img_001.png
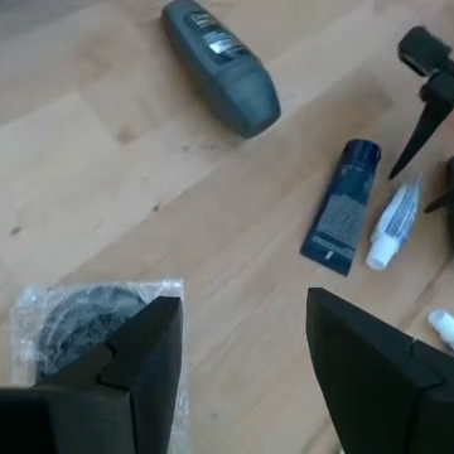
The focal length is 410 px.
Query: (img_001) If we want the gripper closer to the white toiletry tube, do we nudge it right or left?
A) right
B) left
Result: A)
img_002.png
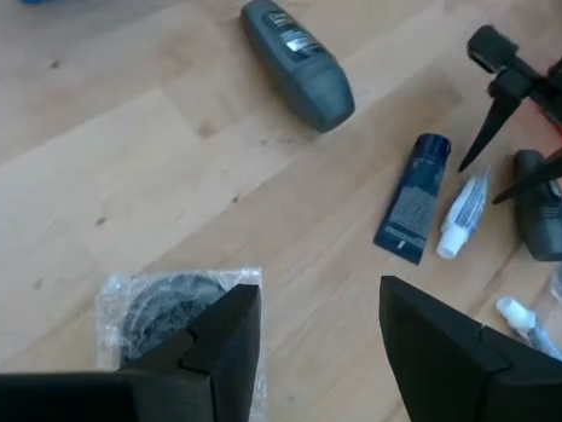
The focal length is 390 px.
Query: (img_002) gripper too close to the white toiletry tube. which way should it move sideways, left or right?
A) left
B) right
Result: A)
